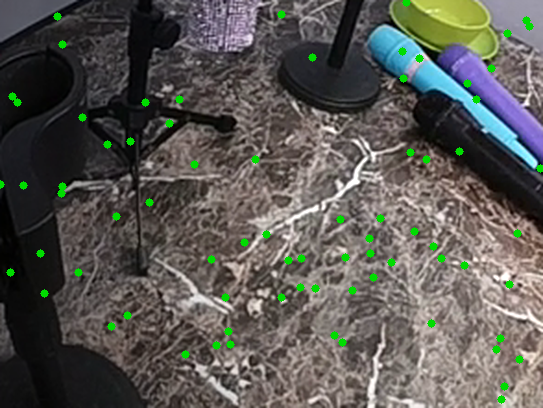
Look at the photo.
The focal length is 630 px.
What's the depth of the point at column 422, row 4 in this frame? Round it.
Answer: That's 77 cm.
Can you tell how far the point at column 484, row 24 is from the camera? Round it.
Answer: The point at column 484, row 24 sits about 73 cm away.
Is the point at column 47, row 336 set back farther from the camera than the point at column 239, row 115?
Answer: No.
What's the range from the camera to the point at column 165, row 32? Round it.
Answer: 43 cm, roughly.
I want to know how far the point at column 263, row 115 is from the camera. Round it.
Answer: About 61 cm from the camera.
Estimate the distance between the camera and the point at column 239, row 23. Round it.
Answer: Roughly 32 cm.
